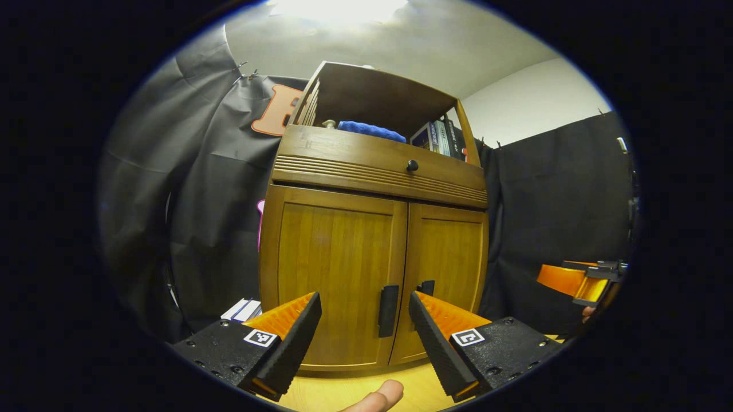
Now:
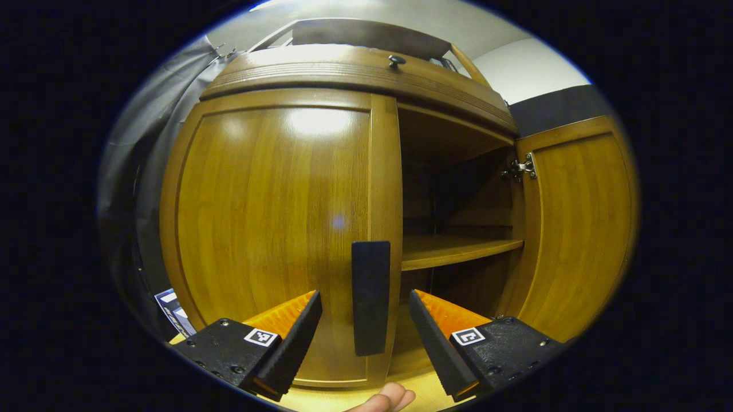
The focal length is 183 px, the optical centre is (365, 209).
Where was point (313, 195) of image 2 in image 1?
[363, 265]
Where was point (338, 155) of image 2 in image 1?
[376, 245]
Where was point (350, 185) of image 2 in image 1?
[380, 260]
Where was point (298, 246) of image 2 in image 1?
[355, 288]
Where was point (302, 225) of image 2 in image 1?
[358, 279]
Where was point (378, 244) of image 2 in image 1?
[393, 288]
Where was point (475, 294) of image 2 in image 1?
hidden
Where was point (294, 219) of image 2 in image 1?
[354, 276]
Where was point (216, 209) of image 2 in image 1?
[309, 270]
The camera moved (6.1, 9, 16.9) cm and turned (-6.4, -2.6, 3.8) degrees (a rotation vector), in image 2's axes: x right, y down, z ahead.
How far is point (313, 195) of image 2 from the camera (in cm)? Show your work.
In image 1: (363, 265)
Lens distortion: too large to triangulate
Estimated depth ~ 14.9 cm
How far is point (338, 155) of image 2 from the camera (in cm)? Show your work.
In image 1: (376, 245)
Lens distortion: too large to triangulate
Estimated depth ~ 15.6 cm
